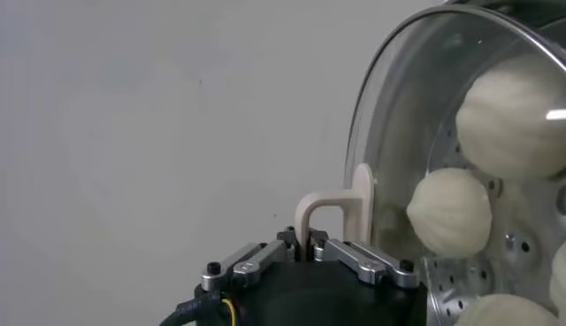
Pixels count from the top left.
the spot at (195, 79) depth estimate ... 19.4 inches
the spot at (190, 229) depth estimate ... 20.6 inches
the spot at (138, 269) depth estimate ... 20.7 inches
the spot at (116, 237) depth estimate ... 20.4 inches
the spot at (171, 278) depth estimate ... 20.9 inches
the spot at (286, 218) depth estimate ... 20.8 inches
